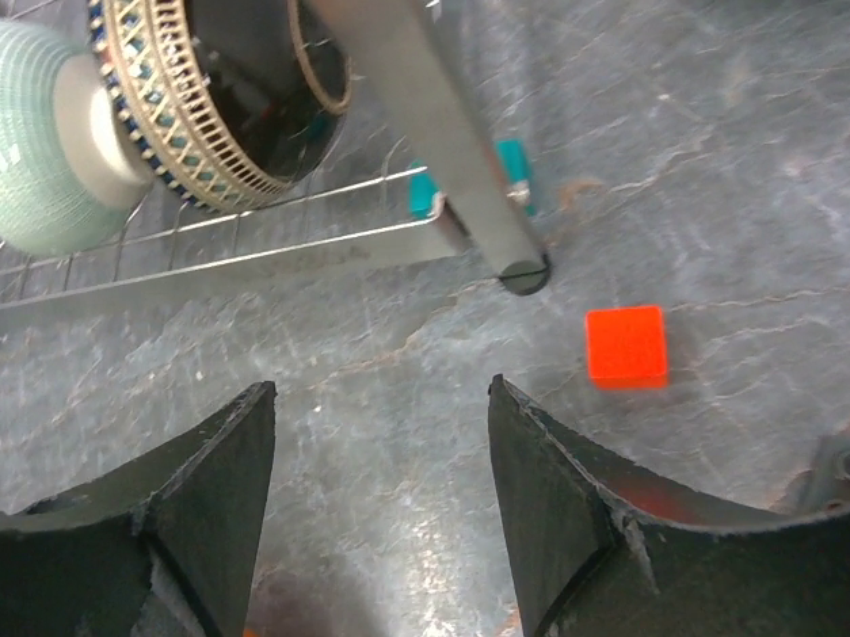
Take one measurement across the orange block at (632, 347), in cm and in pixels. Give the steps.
Physical size ≈ 2.6 cm
Edge pixels: (587, 350), (665, 346)
Size in pixels = √((665 − 587)² + (350 − 346)²) = 78 px
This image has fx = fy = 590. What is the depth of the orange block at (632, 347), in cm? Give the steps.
Distance from the camera = focal length × physical size / size in pixels = 590 × 2.6 / 78 = 19.7 cm
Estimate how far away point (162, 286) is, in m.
0.25
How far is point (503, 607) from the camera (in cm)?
22.2
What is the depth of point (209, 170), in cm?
21.1
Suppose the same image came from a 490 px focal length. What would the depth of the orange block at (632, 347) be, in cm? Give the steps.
Distance from the camera = focal length × physical size / size in pixels = 490 × 2.6 / 78 = 16.3 cm
